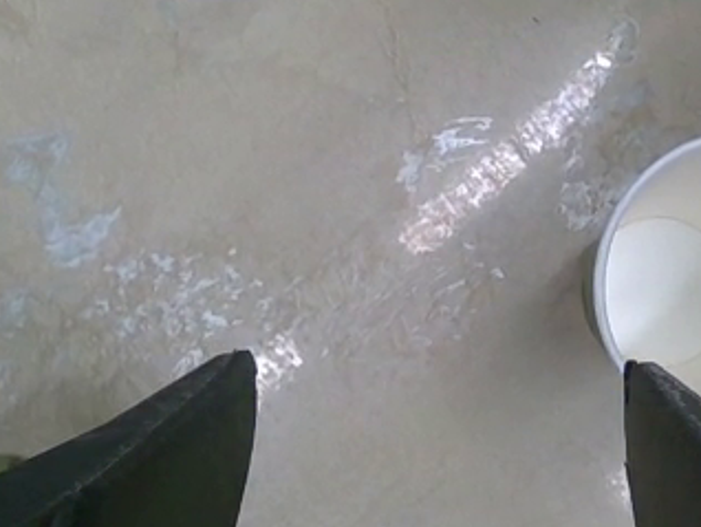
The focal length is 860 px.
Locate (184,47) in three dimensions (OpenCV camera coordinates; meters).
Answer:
(-0.067, -0.089, 0.364)

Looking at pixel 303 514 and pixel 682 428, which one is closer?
pixel 682 428

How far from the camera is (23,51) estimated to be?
1.216ft

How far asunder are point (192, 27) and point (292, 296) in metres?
0.118

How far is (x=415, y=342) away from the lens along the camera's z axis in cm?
34.8

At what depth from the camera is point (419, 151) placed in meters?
0.352

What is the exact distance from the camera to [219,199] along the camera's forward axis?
0.359 meters

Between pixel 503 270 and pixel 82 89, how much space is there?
18.7 cm

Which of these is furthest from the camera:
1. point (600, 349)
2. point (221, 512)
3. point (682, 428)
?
point (600, 349)

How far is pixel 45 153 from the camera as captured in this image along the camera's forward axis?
368 millimetres

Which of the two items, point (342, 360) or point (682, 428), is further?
point (342, 360)

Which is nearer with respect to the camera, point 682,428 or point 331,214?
point 682,428

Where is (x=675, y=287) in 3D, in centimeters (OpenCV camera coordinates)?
(13.3, 1.0, 33.7)

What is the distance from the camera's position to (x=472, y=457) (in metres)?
0.344

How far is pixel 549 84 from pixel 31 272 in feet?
0.731

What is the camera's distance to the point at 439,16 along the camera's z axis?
13.90 inches

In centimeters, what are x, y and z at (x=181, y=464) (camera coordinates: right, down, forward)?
(-2.1, 2.6, 11.7)

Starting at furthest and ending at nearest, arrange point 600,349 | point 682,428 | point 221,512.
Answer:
point 600,349 > point 221,512 > point 682,428

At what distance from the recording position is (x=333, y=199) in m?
0.354

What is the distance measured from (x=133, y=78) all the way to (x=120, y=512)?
0.293m

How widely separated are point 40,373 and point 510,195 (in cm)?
20.1

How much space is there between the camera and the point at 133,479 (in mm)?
101

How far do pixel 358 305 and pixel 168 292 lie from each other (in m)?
0.076
